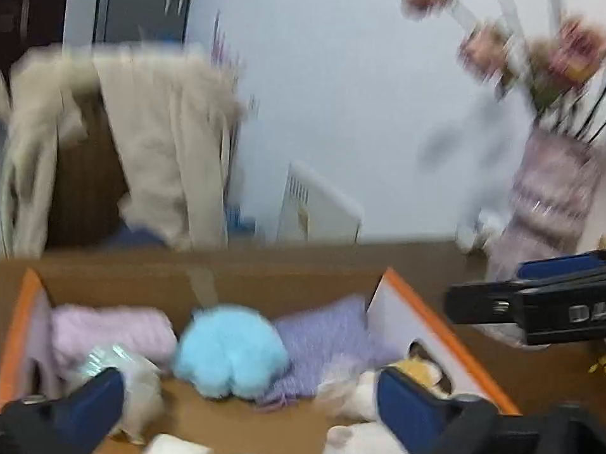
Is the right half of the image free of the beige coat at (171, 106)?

yes

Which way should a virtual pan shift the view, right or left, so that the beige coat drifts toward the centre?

left

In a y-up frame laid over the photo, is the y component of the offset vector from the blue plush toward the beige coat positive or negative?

positive

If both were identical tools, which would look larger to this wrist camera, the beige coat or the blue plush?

the blue plush

